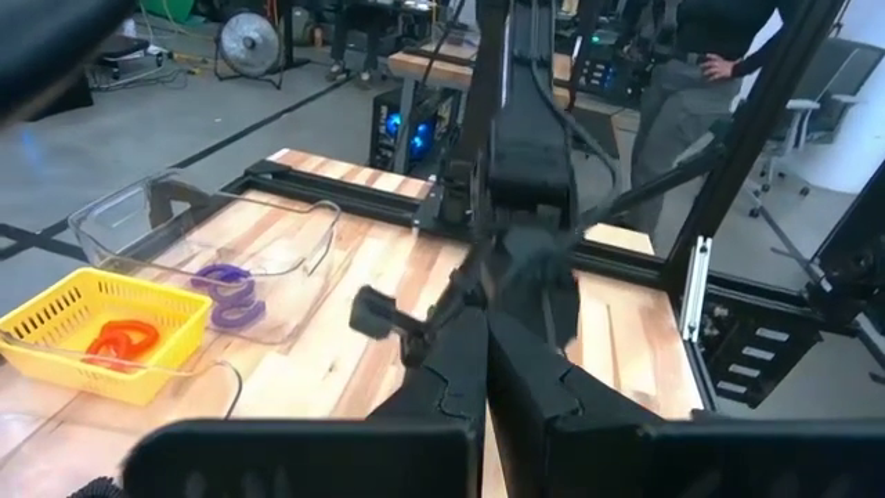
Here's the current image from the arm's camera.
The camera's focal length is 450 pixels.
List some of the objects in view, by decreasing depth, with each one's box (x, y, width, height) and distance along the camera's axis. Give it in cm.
1. silver fan: [217, 11, 65, 66]; 382.3 cm
2. gray office chair: [744, 39, 140, 178]; 329.2 cm
3. black computer tower: [26, 73, 68, 49]; 303.7 cm
4. black computer tower: [368, 87, 90, 87]; 286.7 cm
5. clear plastic bin: [69, 172, 271, 172]; 62.6 cm
6. purple ring: [191, 263, 61, 25]; 57.2 cm
7. purple ring: [207, 278, 49, 28]; 54.8 cm
8. purple ring: [210, 299, 56, 30]; 53.4 cm
9. red ring: [100, 320, 59, 40]; 47.2 cm
10. yellow plastic basket: [0, 268, 212, 137]; 46.2 cm
11. red ring: [83, 332, 50, 39]; 45.3 cm
12. clear plastic bin: [0, 353, 241, 145]; 37.8 cm

